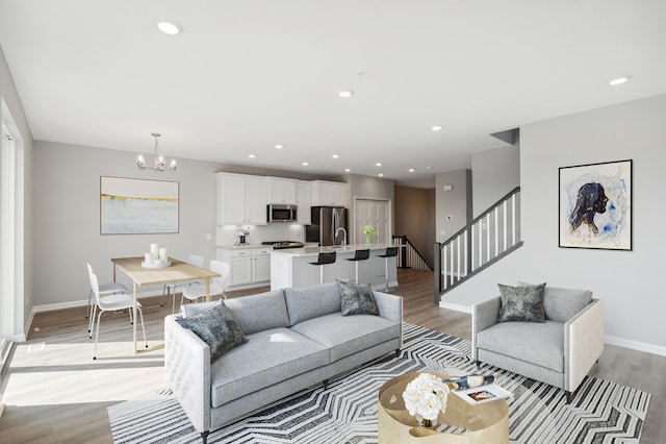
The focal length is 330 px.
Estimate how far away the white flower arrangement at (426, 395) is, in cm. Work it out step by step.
Edges: (433, 374), (433, 425)
Actual span ≈ 26.6 cm
Span in the image = 425 − 374 = 51 px
Depth = focal length × actual span ÷ span in the image = 330 × 26.6 ÷ 51 = 172.1 cm
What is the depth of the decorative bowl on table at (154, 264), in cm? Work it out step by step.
Edges: (141, 264), (171, 263)
Actual span ≈ 40.4 cm
Span in the image = √((171 − 141)² + (264 − 263)²) = 30 px
Depth = focal length × actual span ÷ span in the image = 330 × 40.4 ÷ 30 = 444.4 cm
